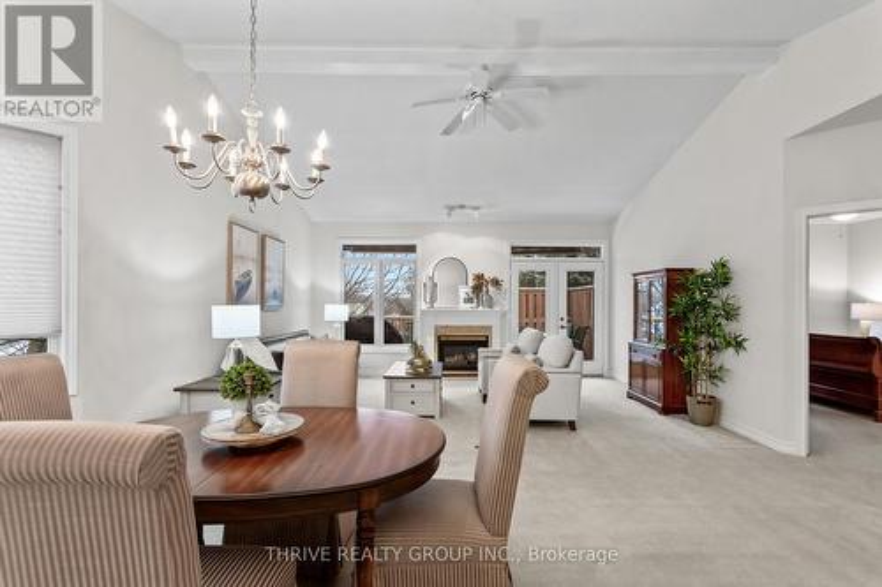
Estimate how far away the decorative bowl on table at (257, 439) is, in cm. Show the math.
Edges: (200, 434), (304, 423)
Actual size: about 38.1 cm
Apparent size = sqrt((304 - 200)^2 + (434 - 423)^2) = 105 px
Focal length: about 470 px
Distance from the camera = focal length * actual size / apparent size = 470 * 38.1 / 105 = 170.5 cm
